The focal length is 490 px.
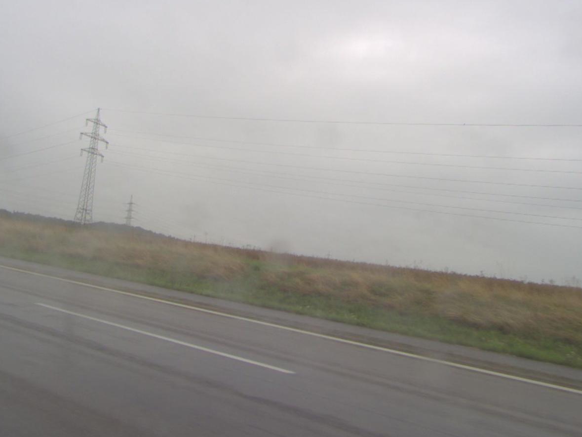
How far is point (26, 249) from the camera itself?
90.9 ft

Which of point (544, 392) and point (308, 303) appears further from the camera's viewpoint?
point (308, 303)

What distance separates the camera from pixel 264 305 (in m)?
15.8

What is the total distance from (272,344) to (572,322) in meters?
10.9

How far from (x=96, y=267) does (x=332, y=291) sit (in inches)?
491

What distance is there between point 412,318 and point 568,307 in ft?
16.8

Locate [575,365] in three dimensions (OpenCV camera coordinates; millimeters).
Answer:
(6734, 3334, 11412)

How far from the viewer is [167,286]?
18395 mm

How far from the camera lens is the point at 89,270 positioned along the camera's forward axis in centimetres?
2069

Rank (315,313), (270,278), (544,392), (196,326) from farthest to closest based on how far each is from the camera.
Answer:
1. (270,278)
2. (315,313)
3. (196,326)
4. (544,392)

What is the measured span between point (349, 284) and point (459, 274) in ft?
21.3

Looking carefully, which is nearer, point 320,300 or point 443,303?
point 443,303

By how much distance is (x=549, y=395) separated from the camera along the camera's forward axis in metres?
7.46

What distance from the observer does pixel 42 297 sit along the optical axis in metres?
10.6

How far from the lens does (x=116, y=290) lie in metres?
14.3

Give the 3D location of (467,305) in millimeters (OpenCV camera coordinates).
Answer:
(5848, 2792, 16138)

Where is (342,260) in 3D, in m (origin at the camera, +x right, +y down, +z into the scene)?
(2.73, 2.19, 25.93)

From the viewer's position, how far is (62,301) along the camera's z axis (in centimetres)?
1023

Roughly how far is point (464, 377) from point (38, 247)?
2629 cm

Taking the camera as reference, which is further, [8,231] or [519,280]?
[8,231]

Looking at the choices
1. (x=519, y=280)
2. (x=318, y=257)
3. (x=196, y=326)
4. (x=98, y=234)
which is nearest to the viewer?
(x=196, y=326)

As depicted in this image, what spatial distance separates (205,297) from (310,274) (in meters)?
5.27

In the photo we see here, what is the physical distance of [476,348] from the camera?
12.5 metres
